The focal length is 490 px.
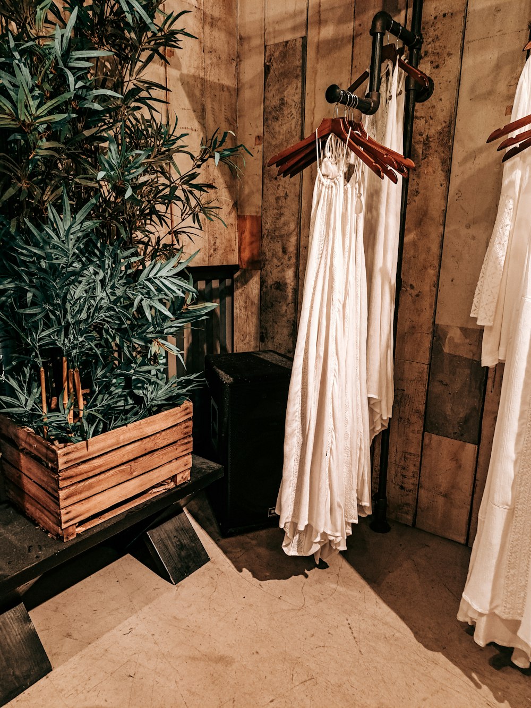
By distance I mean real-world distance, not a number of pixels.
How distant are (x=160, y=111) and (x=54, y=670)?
7.19 ft

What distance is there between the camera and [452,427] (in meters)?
2.08

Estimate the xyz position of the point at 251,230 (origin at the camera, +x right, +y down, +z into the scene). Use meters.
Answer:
(-0.07, -0.66, 2.62)

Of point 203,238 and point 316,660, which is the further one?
point 203,238

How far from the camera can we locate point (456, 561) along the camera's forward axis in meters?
2.04

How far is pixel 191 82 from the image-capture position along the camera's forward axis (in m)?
2.35

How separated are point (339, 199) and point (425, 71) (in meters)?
0.82

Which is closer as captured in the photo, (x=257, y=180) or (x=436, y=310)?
(x=436, y=310)

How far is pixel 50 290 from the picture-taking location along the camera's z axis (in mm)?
1410

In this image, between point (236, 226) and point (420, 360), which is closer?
point (420, 360)

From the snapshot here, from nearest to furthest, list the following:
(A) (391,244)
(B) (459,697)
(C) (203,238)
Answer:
(B) (459,697), (A) (391,244), (C) (203,238)

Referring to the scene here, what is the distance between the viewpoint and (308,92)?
2.29m

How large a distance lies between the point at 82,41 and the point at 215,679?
195cm

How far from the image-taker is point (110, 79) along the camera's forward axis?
170 cm

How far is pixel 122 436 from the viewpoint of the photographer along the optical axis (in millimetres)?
1622

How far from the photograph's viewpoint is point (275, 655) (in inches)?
60.9

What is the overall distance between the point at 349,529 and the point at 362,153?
4.18 feet

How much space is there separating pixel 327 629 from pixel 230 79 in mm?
2507

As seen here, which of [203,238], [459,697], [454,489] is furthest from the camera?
[203,238]

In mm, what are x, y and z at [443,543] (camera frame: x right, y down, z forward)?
(780, 830, 2152)

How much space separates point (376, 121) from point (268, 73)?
904 mm

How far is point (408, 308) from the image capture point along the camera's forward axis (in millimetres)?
2121

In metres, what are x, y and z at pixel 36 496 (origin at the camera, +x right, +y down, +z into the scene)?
(-0.73, 0.46, 1.58)
